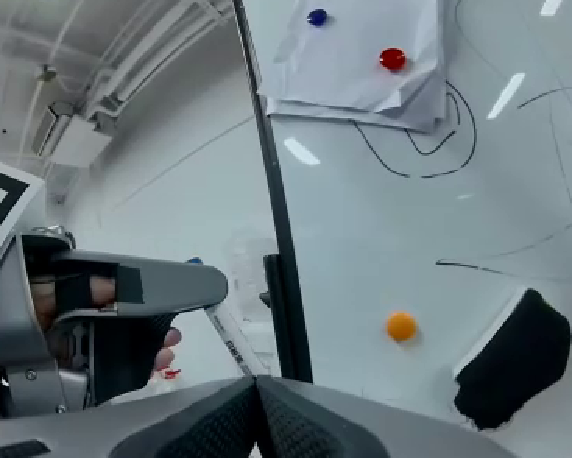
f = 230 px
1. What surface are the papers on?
They are on a glossy whiteboard.
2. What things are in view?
There are white papers, blue, red and orange round magnets, a black and white eraser, a marker, and parts of grippers with a hand.
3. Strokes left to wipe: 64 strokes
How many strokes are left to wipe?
There are 64 strokes left to wipe.
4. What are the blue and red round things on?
The white papers
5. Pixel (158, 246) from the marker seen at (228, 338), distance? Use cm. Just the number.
212.9
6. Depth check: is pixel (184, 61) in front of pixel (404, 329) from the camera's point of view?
No
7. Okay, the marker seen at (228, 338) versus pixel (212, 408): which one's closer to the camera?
pixel (212, 408)
